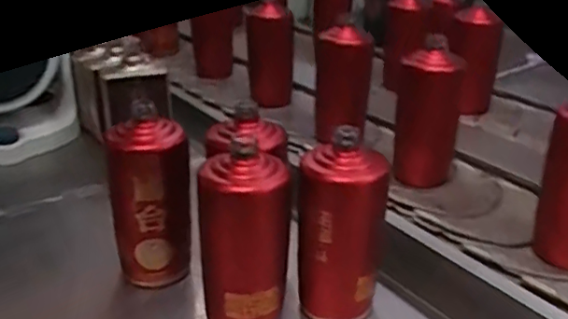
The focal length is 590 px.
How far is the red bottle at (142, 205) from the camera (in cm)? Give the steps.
Endpoints: (141, 98), (158, 287)
Physical span ~ 20.3 cm
Apparent span = sqrt((158 - 141)**2 + (287 - 98)**2) = 190 px
Distance from the camera = focal length * physical span / apparent span = 590 * 20.3 / 190 = 63.0 cm
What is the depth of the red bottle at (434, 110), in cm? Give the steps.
Endpoints: (437, 34), (416, 187)
Physical span ~ 20.5 cm
Apparent span = sqrt((437 - 416)**2 + (187 - 34)**2) = 154 px
Distance from the camera = focal length * physical span / apparent span = 590 * 20.5 / 154 = 78.5 cm
